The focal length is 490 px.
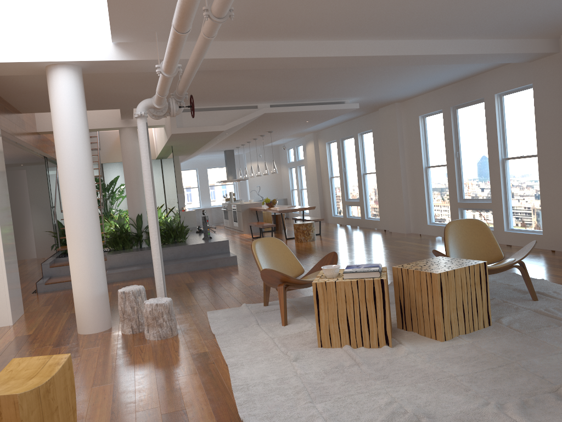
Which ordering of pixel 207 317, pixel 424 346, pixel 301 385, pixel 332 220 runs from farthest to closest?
pixel 332 220 → pixel 207 317 → pixel 424 346 → pixel 301 385

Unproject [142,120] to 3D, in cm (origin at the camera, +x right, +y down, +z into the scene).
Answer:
(-143, -94, 503)

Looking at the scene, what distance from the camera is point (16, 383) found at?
8.29 feet

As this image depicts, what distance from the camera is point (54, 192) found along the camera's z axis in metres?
10.3

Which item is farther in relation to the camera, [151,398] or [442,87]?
[442,87]

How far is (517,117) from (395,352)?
5.23 m

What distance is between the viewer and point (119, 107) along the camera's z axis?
761 centimetres

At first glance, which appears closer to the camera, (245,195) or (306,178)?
(306,178)

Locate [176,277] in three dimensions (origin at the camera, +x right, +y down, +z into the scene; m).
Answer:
(-1.63, 1.03, 7.57)

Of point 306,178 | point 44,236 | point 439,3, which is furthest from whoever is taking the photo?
point 306,178

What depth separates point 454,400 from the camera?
8.78ft

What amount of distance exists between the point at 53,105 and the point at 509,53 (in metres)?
5.32

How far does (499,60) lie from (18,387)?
21.2 feet

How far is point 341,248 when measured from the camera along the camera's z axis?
8905 mm

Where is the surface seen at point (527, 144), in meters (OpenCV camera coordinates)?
(3.61, -0.97, 7.14)

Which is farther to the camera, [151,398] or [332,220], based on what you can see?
[332,220]

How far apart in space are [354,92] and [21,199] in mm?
9036

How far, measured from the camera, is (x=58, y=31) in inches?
180

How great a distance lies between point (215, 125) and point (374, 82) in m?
2.73

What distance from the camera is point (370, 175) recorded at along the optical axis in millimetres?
11796

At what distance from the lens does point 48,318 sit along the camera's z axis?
5.62 meters

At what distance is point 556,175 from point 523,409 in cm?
501

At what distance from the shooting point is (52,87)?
15.3ft
